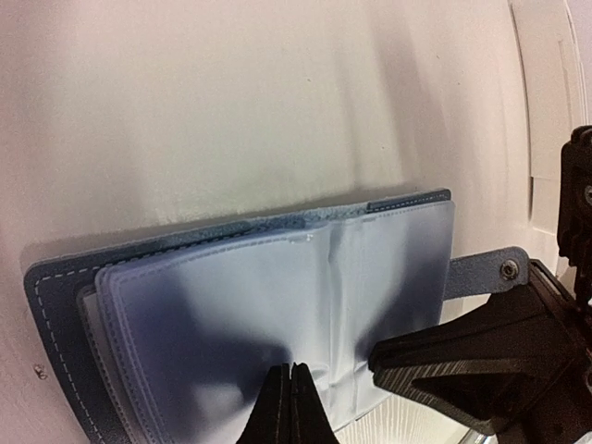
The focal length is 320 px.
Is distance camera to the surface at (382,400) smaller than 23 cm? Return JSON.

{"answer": true}

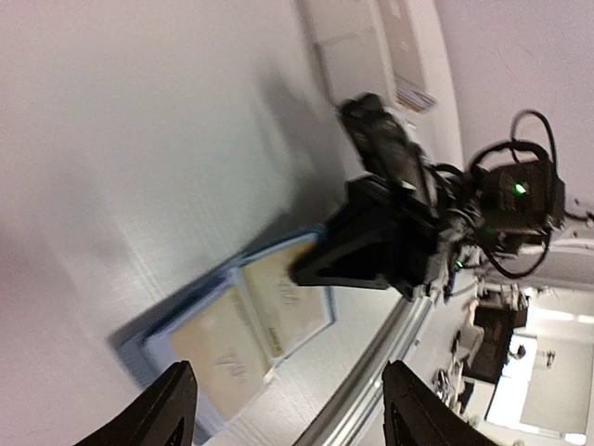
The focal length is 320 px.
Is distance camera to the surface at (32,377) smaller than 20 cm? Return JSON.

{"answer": true}

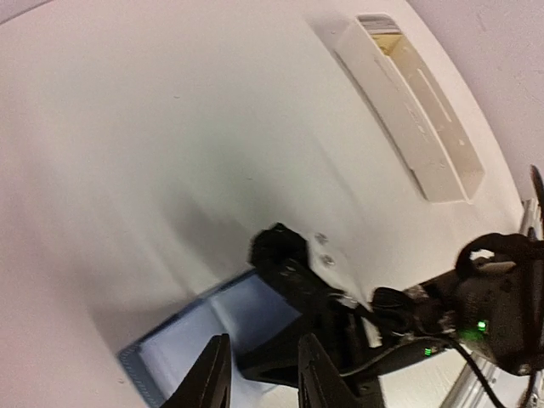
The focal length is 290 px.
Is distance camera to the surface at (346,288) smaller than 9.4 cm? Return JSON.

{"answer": false}

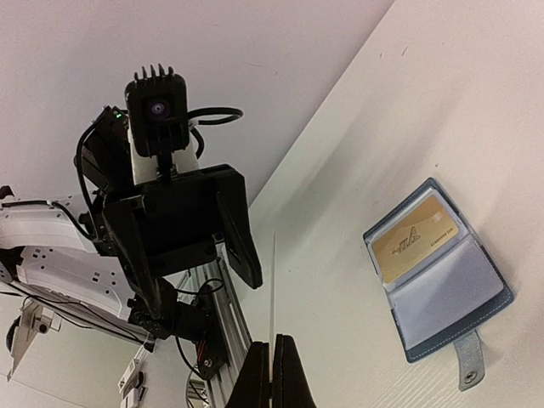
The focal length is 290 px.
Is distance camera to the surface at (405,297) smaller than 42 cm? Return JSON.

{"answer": true}

